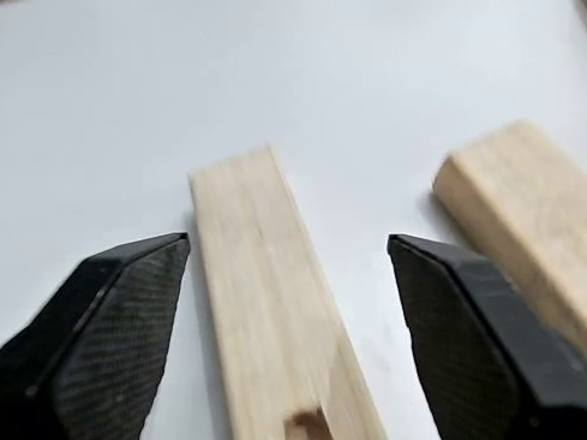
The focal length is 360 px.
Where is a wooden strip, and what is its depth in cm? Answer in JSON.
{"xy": [304, 416], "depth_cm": 9.3}
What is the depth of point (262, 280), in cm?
11.9
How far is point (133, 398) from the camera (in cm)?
7.0
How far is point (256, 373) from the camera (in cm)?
10.2
